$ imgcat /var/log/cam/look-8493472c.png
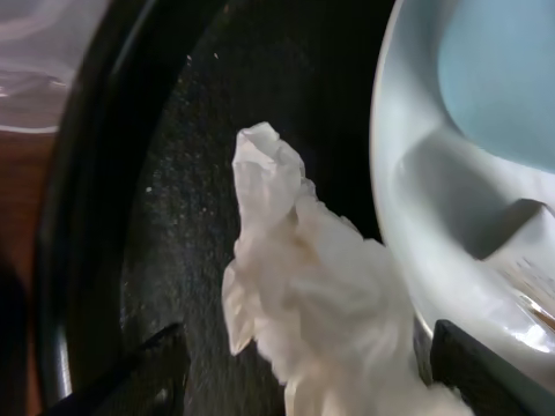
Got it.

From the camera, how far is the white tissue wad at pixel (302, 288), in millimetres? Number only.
86
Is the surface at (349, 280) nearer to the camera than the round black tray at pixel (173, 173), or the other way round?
surface at (349, 280)
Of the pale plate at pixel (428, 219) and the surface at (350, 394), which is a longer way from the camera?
pale plate at pixel (428, 219)
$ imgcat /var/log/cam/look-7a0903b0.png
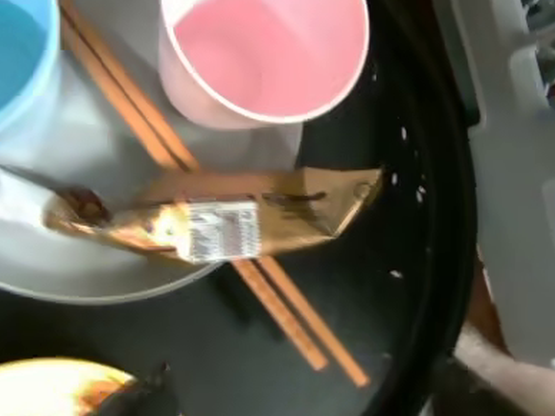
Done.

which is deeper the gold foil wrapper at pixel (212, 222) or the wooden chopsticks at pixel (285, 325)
wooden chopsticks
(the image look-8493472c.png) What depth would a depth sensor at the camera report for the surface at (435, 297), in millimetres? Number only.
115
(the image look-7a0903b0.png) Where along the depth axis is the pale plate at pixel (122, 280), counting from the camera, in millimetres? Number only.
220
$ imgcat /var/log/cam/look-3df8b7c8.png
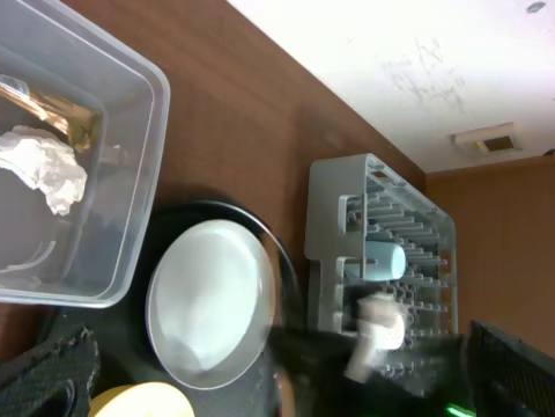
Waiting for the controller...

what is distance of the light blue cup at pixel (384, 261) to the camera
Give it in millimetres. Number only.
597
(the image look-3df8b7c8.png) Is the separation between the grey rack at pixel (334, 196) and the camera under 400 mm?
No.
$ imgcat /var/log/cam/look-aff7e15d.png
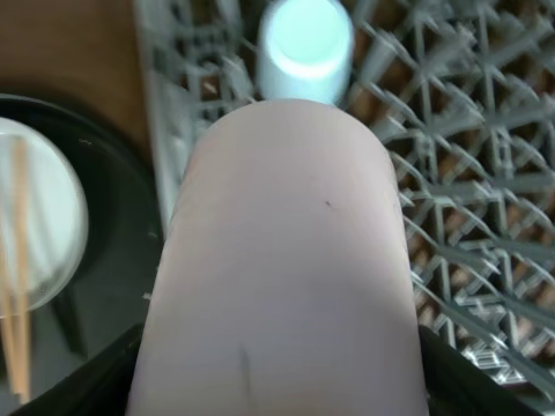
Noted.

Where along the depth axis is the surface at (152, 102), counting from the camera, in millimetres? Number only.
253
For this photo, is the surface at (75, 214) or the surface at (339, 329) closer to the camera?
surface at (339, 329)
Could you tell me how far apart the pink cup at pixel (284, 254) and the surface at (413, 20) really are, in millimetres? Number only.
340
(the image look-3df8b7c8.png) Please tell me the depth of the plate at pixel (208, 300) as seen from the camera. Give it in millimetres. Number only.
442
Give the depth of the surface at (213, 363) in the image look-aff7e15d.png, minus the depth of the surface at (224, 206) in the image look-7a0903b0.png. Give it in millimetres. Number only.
-138
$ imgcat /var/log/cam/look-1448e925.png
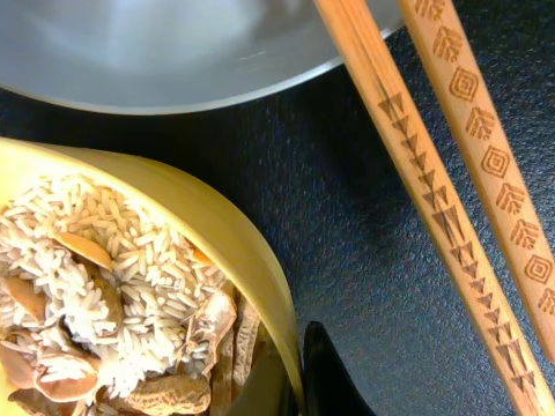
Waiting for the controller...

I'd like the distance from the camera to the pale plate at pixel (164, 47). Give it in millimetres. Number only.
93
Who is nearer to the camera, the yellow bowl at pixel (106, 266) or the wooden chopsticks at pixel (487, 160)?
wooden chopsticks
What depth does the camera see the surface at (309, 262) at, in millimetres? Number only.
112
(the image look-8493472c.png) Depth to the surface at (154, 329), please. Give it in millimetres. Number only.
129
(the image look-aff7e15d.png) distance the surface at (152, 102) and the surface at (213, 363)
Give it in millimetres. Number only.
227
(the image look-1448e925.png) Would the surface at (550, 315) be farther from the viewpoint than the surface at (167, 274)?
No.
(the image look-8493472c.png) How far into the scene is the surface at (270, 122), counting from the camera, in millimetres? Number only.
117
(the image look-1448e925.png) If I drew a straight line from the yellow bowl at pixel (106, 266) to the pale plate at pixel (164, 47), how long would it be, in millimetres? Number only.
59
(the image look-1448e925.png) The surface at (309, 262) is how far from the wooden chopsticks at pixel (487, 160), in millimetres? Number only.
61
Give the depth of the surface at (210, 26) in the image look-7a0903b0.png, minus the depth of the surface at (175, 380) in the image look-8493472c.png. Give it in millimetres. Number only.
143
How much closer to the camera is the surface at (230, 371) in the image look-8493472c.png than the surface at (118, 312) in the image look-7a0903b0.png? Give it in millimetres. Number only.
99
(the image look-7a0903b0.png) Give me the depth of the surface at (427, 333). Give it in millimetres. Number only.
279
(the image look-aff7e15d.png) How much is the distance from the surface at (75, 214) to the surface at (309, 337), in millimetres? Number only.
352
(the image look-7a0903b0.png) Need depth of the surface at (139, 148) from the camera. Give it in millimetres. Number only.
231
